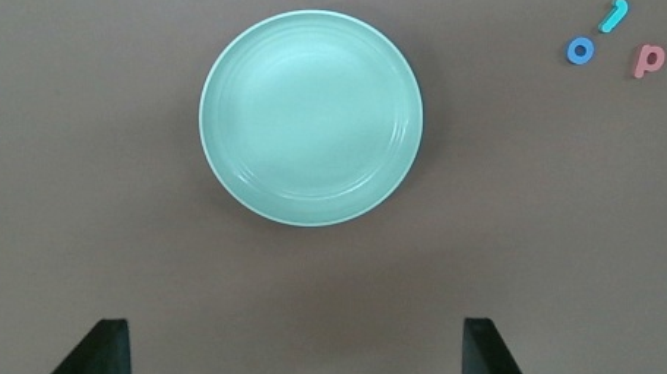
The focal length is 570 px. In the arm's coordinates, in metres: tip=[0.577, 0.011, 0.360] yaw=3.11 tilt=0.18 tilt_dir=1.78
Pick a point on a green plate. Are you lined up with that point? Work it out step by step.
Green plate: at (310, 107)
Where the gripper would land: (304, 81)
Offset right in the picture ≈ 0.005 m
Offset up in the picture ≈ -0.024 m
Picture right, in the arm's axes = (cos(yaw), sin(yaw)) = (cos(3.11), sin(3.11)) = (-1.000, 0.032)
Picture up, in the arm's axes = (-sin(yaw), cos(yaw)) = (-0.032, -1.000)
Move = offset right × picture right + offset up × picture up = 0.005 × (-1.000, 0.032) + (-0.024) × (-0.032, -1.000) = (-0.004, 0.024) m
Goal = tip + move = (0.577, 0.011) + (-0.004, 0.024) = (0.573, 0.035) m
Distance to move = √((-0.004)² + 0.024²) = 0.024 m
Lined up (within 0.02 m)? 0.024 ≥ 0.02, so no
